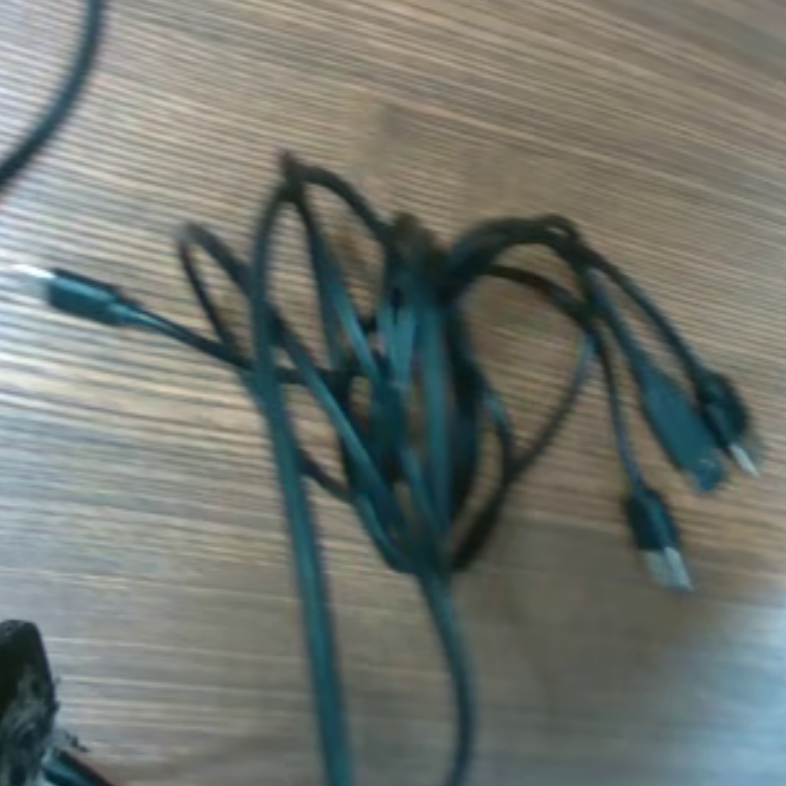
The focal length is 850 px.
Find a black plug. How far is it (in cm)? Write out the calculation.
Pixel: (725, 413)
Edge pixels: (706, 375), (757, 477)
Apparent size = √((757 − 706)² + (477 − 375)²) = 114 px
Real size ≈ 3.7 cm
Distance = focal length × real size / apparent size = 850 × 3.7 / 114 = 27.6 cm
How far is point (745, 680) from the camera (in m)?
0.26
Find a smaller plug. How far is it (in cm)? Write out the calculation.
Pixel: (649, 520)
Edge pixels: (640, 486), (674, 589)
Apparent size = √((674 − 640)² + (589 − 486)²) = 108 px
Real size ≈ 3.3 cm
Distance = focal length × real size / apparent size = 850 × 3.3 / 108 = 26.0 cm
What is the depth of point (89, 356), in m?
0.20
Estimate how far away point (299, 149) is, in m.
0.22
